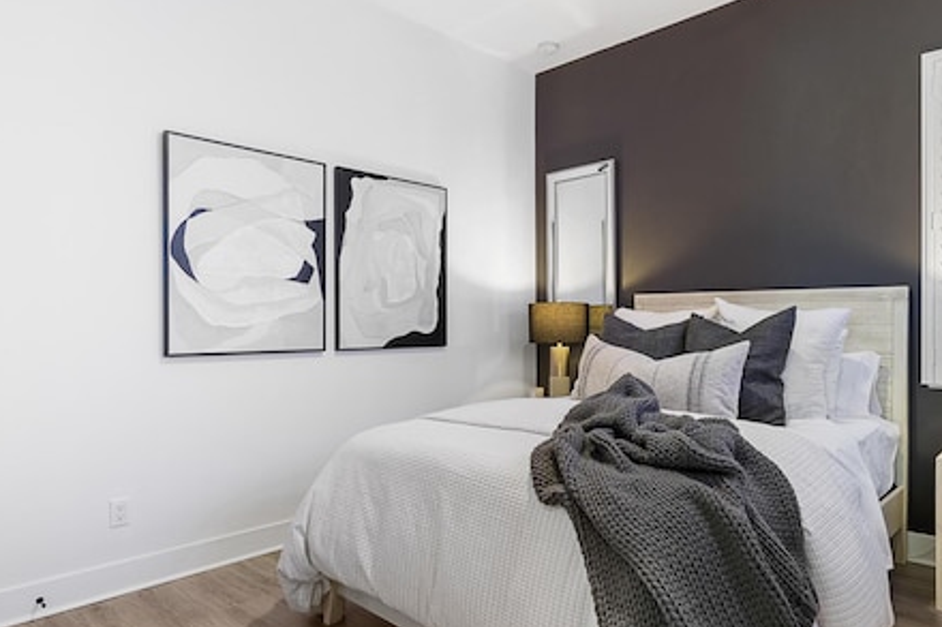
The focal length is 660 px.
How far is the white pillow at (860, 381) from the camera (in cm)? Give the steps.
Edges: (857, 351), (857, 418)
Real size ≈ 28.9 cm
Size in the image = 418 - 351 = 67 px
Distance from the camera = focal length * real size / size in the image = 660 * 28.9 / 67 = 284.7 cm
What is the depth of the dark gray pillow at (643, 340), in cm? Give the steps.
Edges: (600, 333), (685, 341)
Real size ≈ 38.7 cm
Size in the image = sqrt((685 - 600)^2 + (341 - 333)^2) = 85 px
Distance from the camera = focal length * real size / size in the image = 660 * 38.7 / 85 = 300.5 cm
